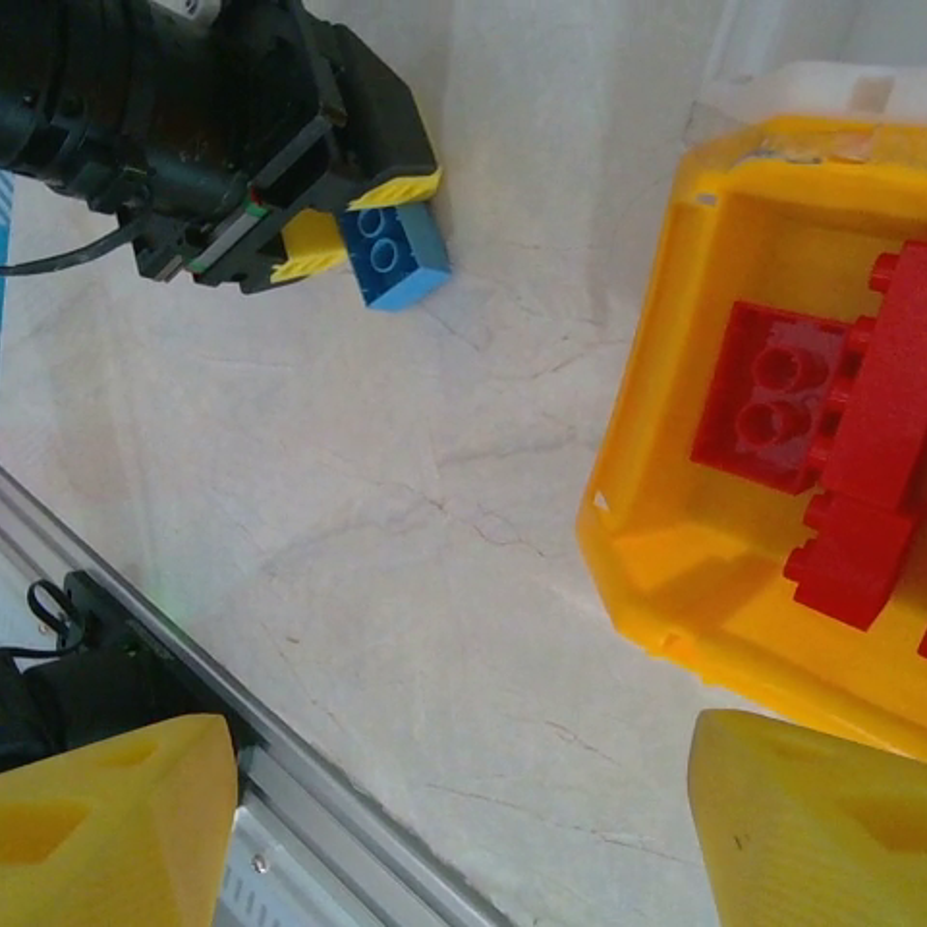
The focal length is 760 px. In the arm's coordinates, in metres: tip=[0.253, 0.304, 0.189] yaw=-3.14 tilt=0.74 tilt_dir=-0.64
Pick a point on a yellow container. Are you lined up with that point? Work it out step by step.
Yellow container: at (887, 188)
Where the gripper would land if it went straight down: (770, 570)
Gap right in the picture ~ 0.033 m
Gap up in the picture ~ 0.087 m
Picture right, in the arm's axes = (cos(yaw), sin(yaw)) = (cos(-3.14), sin(-3.14)) = (-1.000, -0.002)
Picture up, in the arm's axes = (-sin(yaw), cos(yaw)) = (0.002, -1.000)
Move = gap right * picture right + gap up * picture up = 0.033 * (-1.000, -0.002) + 0.087 * (0.002, -1.000) = (-0.033, -0.087) m
New position = tip + move = (0.253, 0.304) + (-0.033, -0.087) = (0.220, 0.217) m
Distance to move = sqrt((-0.033)**2 + (-0.087)**2) = 0.093 m
Lined up (within 0.02 m)? 0.093 >= 0.02, so no
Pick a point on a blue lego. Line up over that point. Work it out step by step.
Blue lego: at (398, 252)
Where the gripper would land if it went straight down: (770, 570)
Gap right in the picture ~ -0.137 m
Gap up in the picture ~ 0.109 m
Picture right, in the arm's axes = (cos(yaw), sin(yaw)) = (cos(-3.14), sin(-3.14)) = (-1.000, -0.002)
Picture up, in the arm's axes = (-sin(yaw), cos(yaw)) = (0.002, -1.000)
Move = gap right * picture right + gap up * picture up = -0.137 * (-1.000, -0.002) + 0.109 * (0.002, -1.000) = (0.137, -0.109) m
New position = tip + move = (0.253, 0.304) + (0.137, -0.109) = (0.390, 0.195) m
Distance to move = sqrt(0.137**2 + (-0.109)**2) = 0.175 m
Lined up before the move (within 0.02 m)? 0.175 >= 0.02, so no
